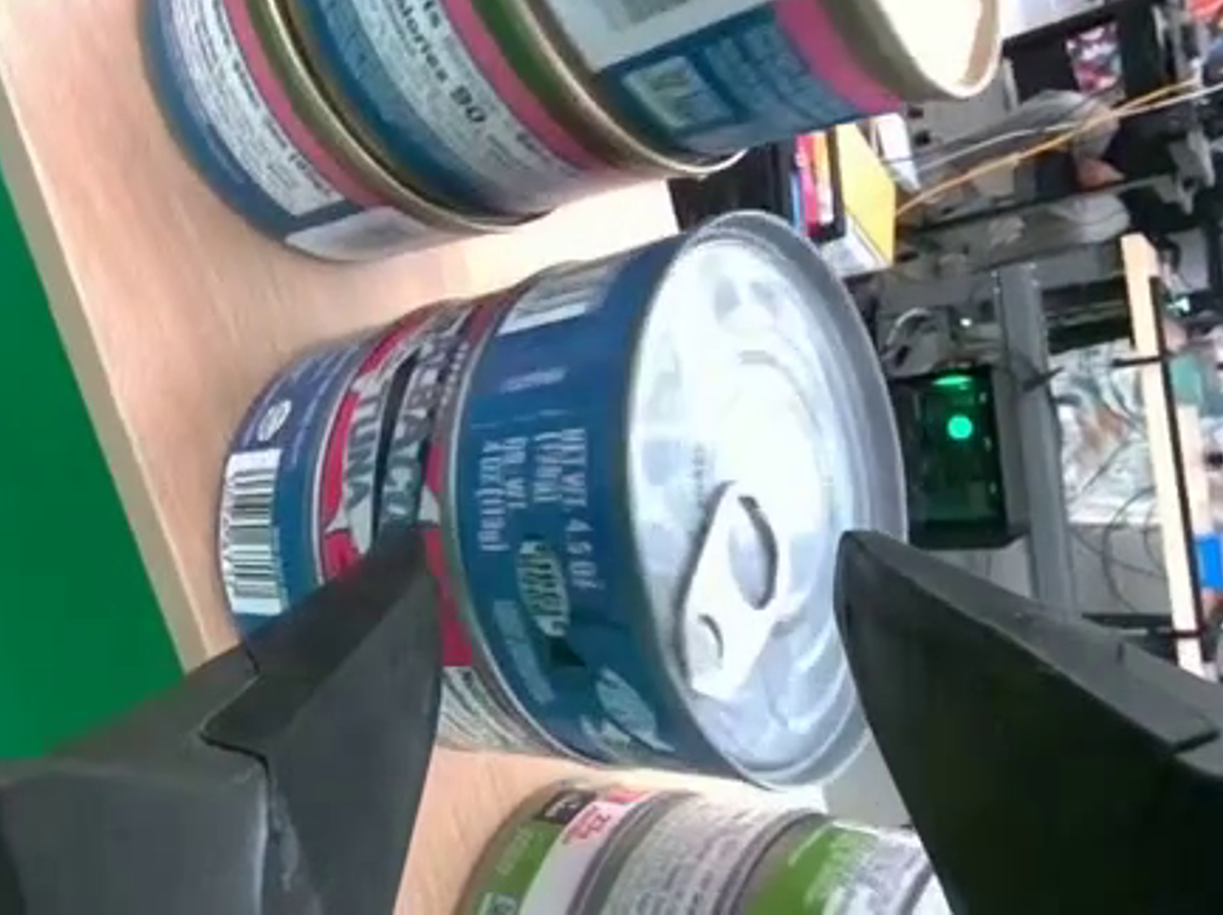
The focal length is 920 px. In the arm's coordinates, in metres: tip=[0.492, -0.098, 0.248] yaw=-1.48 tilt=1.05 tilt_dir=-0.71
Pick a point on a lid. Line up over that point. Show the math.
Lid: pixel (766, 447)
Going straight down, the gripper lands at: (661, 566)
Error right in the picture ≈ 0.022 m
Error up in the picture ≈ 0.019 m
Picture right, in the arm's axes = (cos(yaw), sin(yaw)) = (cos(-1.48), sin(-1.48)) = (0.091, -0.996)
Picture up, in the arm's axes = (-sin(yaw), cos(yaw)) = (0.996, 0.091)
Move = error right × picture right + error up × picture up = 0.022 × (0.091, -0.996) + 0.019 × (0.996, 0.091) = (0.021, -0.020) m
Goal = tip + move = (0.492, -0.098) + (0.021, -0.020) = (0.513, -0.118) m
Length of the move = √(0.021² + (-0.020)²) = 0.029 m
Lined up already (within 0.02 m)? 0.029 ≥ 0.02, so no
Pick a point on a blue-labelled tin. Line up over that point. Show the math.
Blue-labelled tin: pixel (670, 450)
Going straight down, the gripper lands at: (661, 566)
Error right in the picture ≈ -0.001 m
Error up in the picture ≈ 0.014 m
Picture right, in the arm's axes = (cos(yaw), sin(yaw)) = (cos(-1.48), sin(-1.48)) = (0.091, -0.996)
Picture up, in the arm's axes = (-sin(yaw), cos(yaw)) = (0.996, 0.091)
Move = error right × picture right + error up × picture up = -0.001 × (0.091, -0.996) + 0.014 × (0.996, 0.091) = (0.014, 0.002) m
Goal = tip + move = (0.492, -0.098) + (0.014, 0.002) = (0.506, -0.096) m
Length of the move = √(0.014² + 0.002²) = 0.014 m
Lined up already (within 0.02 m)? 0.014 < 0.02, so yes
